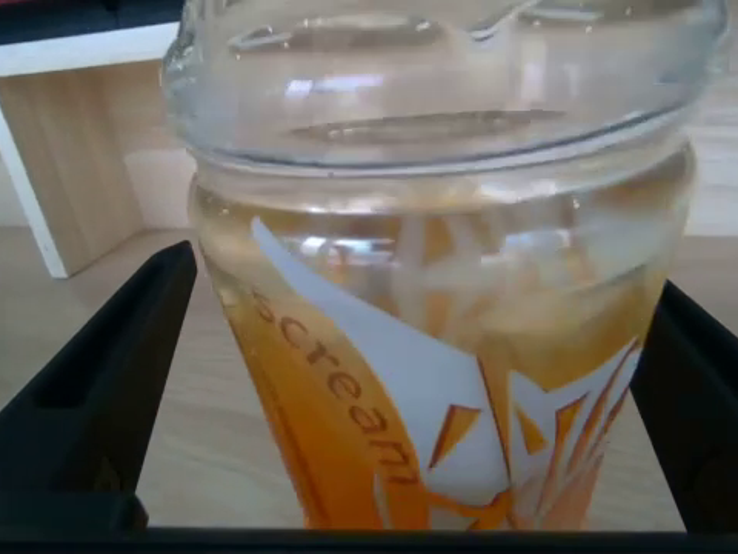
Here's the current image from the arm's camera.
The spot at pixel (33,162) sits 37 centimeters from the camera.
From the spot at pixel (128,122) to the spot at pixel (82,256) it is 12 centimeters.
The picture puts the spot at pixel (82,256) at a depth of 41 centimeters.
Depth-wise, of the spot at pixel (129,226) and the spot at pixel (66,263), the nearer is the spot at pixel (66,263).
